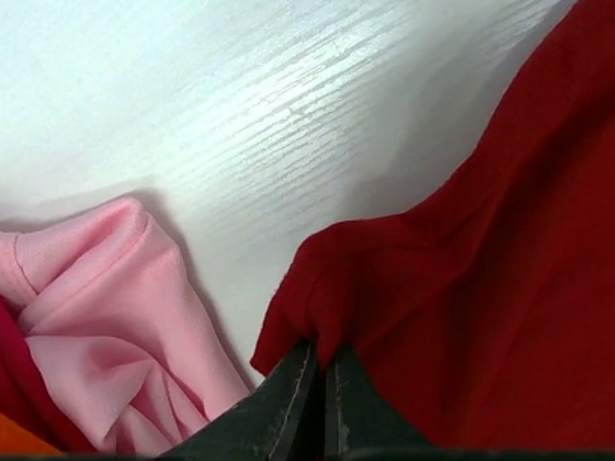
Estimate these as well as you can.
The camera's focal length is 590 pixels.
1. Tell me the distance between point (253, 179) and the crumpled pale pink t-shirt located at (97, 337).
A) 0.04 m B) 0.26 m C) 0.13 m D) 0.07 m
D
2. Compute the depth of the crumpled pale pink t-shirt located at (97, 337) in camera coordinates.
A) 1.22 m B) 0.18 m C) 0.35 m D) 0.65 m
B
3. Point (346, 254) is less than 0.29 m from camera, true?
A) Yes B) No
A
